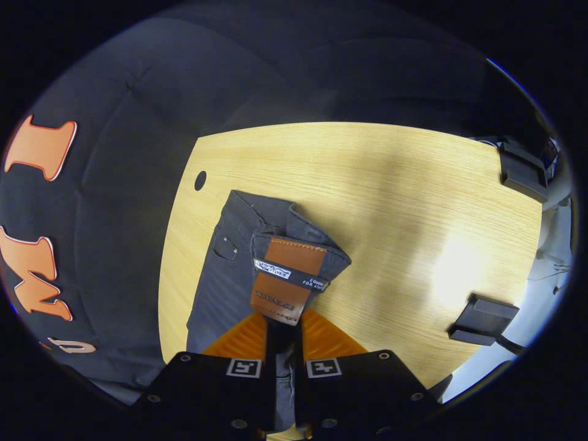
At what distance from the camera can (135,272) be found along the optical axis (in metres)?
0.405

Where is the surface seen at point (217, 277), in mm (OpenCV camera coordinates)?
(-130, 109, 304)

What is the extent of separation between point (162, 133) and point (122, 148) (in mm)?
110

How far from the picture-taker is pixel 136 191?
356 mm

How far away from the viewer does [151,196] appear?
39.8cm

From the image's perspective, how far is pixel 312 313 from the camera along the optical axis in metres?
0.125

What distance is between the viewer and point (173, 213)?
455 millimetres

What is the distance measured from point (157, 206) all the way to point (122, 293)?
32.6 cm

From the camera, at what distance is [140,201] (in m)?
0.375

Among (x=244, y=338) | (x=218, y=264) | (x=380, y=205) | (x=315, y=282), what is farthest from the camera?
(x=218, y=264)

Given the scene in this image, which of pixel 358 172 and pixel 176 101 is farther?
pixel 176 101

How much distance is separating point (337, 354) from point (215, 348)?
0.202 feet

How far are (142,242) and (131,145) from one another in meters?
0.288

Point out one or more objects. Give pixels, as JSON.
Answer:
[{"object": "jeans", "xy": [230, 269]}]

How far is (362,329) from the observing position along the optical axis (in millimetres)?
165

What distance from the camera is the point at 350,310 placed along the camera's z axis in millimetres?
178

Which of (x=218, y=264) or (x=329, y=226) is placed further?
(x=218, y=264)

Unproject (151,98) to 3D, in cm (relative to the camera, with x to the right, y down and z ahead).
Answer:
(-32.4, -33.1, 28.0)
